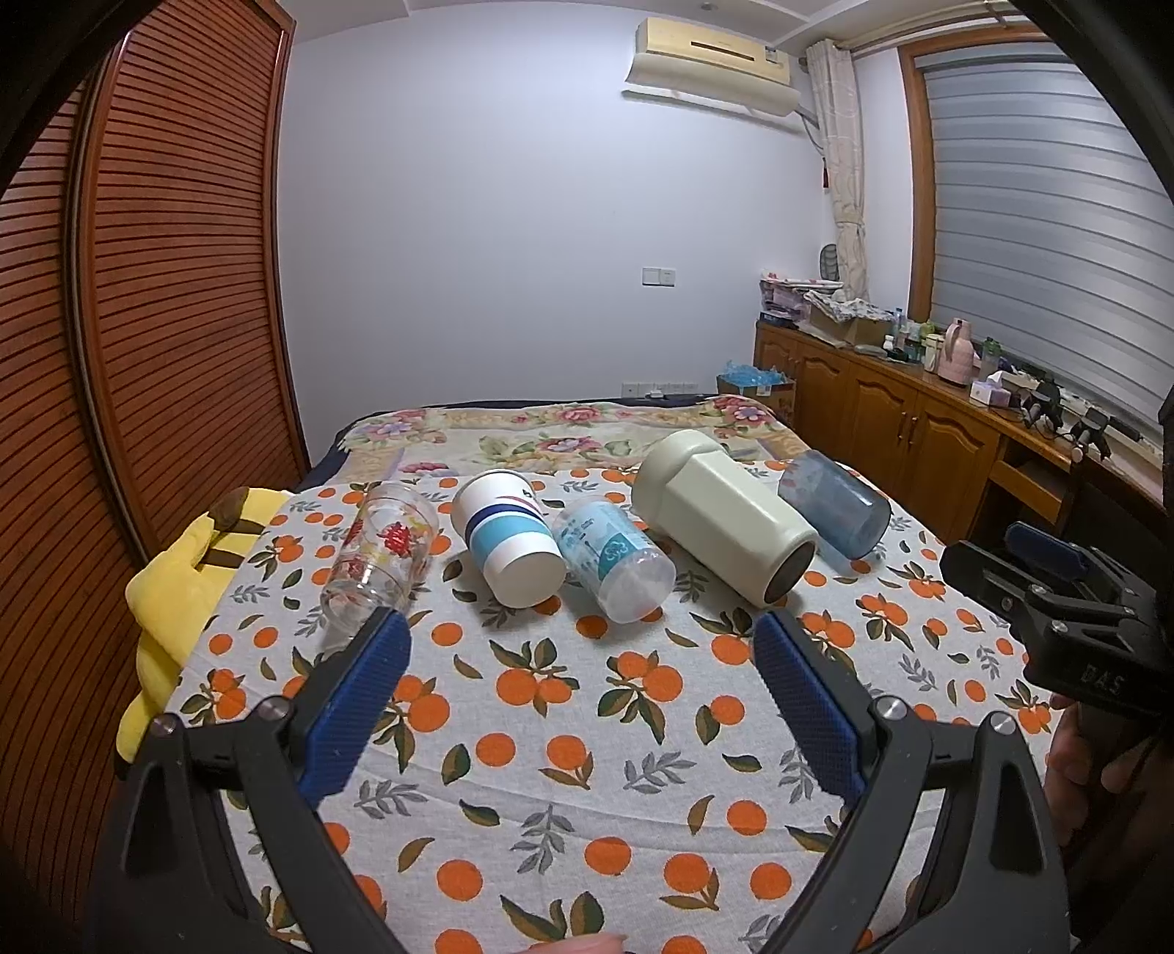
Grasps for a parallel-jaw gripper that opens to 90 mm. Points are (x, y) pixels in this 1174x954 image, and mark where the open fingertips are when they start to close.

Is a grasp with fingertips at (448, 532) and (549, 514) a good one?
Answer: Yes

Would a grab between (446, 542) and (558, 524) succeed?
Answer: No

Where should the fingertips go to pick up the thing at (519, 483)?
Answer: [[449, 538], [554, 513]]

